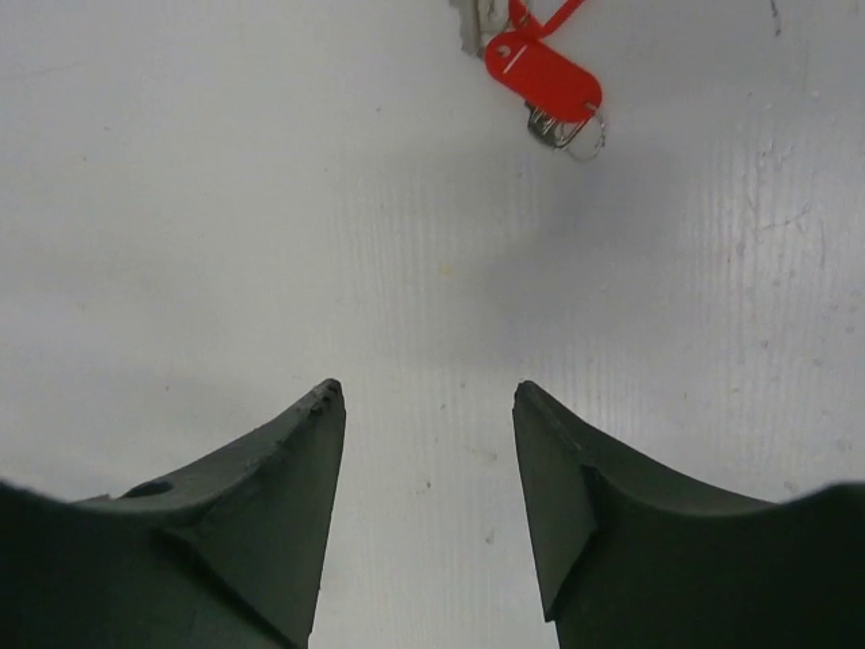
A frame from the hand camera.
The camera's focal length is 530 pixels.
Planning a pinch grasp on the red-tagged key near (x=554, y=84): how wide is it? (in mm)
~21 millimeters
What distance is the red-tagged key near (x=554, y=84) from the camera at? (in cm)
~19.7 centimeters
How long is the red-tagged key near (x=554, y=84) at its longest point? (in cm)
~4.9 centimeters
